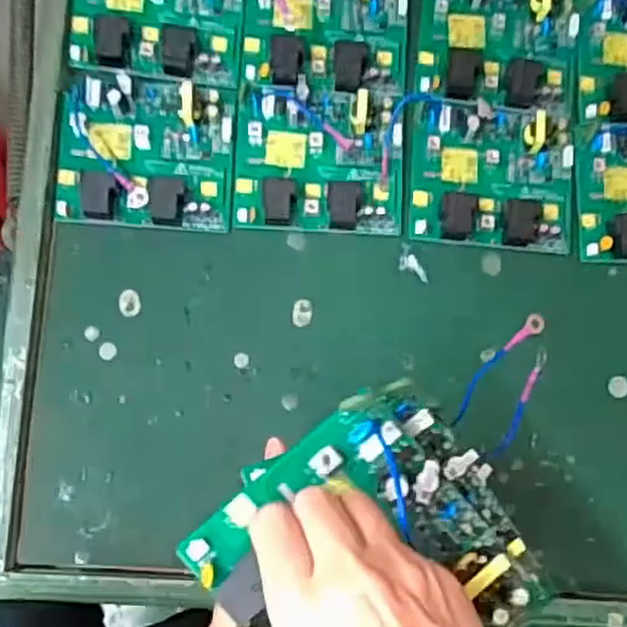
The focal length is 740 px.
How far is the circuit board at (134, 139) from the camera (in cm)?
56.5
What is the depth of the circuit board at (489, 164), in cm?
58.8
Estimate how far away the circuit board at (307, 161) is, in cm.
57.6
